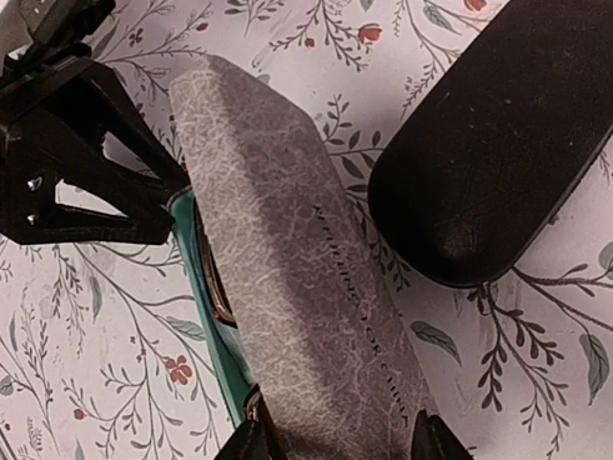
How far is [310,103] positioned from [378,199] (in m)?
0.071

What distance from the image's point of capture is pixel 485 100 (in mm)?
127

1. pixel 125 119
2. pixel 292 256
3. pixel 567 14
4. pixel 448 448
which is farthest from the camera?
pixel 125 119

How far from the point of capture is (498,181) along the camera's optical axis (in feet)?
0.400

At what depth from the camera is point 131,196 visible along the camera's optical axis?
0.166 meters

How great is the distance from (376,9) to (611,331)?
0.583ft

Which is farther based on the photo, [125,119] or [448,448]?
[125,119]

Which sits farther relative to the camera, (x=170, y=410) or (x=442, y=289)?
(x=170, y=410)

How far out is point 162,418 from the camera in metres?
0.196

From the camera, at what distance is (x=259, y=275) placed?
3.61 inches

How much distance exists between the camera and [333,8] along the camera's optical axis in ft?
0.642

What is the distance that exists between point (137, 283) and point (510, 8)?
21.5 centimetres

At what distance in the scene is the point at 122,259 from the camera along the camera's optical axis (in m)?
0.220

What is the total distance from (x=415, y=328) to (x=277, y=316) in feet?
0.286

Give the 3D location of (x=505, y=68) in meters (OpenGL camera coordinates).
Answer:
(0.067, 0.055, -0.126)

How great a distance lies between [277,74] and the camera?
20.1 centimetres

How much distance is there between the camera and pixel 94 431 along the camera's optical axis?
21.3 cm

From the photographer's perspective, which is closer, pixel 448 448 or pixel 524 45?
pixel 448 448

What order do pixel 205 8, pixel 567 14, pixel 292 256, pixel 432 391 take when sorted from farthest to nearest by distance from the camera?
pixel 205 8, pixel 432 391, pixel 567 14, pixel 292 256

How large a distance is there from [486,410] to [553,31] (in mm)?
141

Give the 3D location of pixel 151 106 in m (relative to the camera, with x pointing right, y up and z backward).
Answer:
(-0.091, 0.071, -0.230)

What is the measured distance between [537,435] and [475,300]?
0.060 metres

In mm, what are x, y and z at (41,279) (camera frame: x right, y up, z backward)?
(-178, -34, -248)
